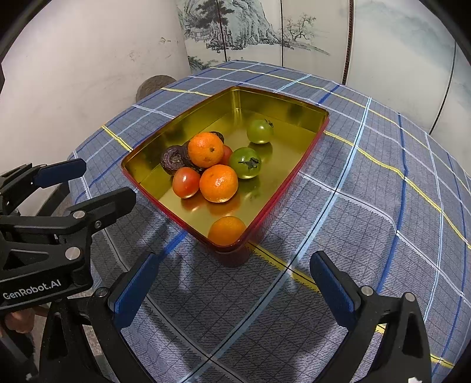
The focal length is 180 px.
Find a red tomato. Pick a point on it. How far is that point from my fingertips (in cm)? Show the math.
Where the fingertips would meet: at (235, 249), depth ≈ 12.9 cm
Red tomato: at (186, 182), depth ≈ 18.5 cm
Ahead = object depth - fingertip depth = 18.5 - 12.9 = 5.6 cm
Right of the fingertips ≈ -5.1 cm
Down from the fingertips ≈ -5.5 cm
Straight-line distance = √(ahead² + right² + down²) = √(5.6² + (-5.1)² + (-5.5)²) = 9.4 cm
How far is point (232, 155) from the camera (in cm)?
19.4
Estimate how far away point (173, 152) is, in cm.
20.9
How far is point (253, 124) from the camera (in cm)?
22.5
